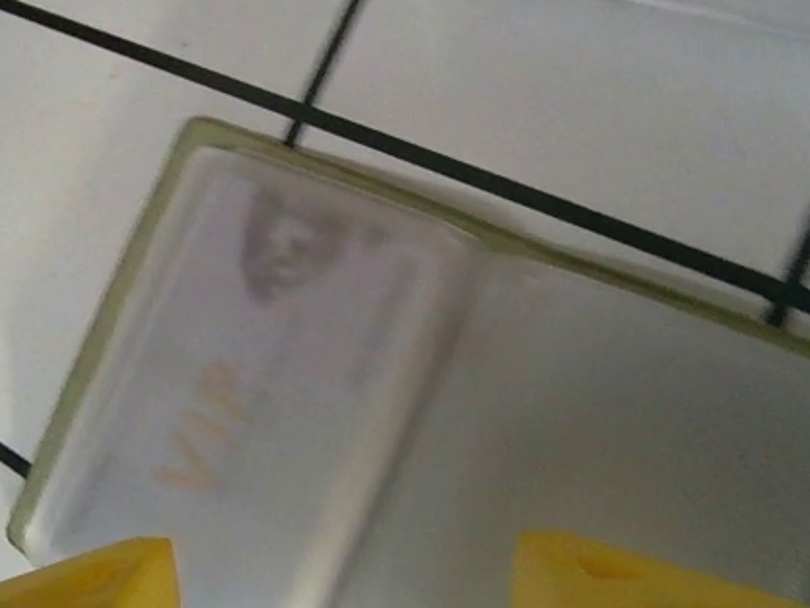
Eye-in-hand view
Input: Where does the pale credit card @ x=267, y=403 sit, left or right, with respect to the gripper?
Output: Left, judging by the image.
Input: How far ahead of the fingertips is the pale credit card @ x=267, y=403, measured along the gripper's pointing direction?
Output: 0.057 metres in the pointing direction.
